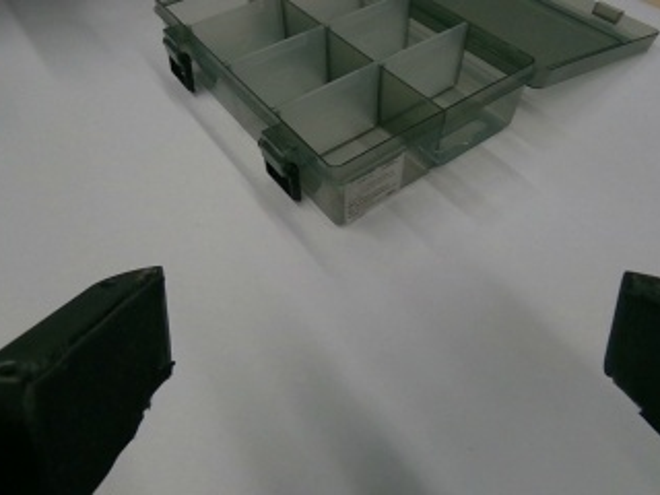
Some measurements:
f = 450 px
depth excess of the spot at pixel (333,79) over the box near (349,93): 4.5 cm
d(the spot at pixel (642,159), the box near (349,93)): 16.4 cm
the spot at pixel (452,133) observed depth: 21.0 cm
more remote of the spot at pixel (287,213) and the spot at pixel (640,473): the spot at pixel (287,213)
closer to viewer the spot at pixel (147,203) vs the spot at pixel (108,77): the spot at pixel (147,203)
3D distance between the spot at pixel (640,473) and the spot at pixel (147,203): 24.3 cm
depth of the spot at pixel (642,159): 23.9 cm
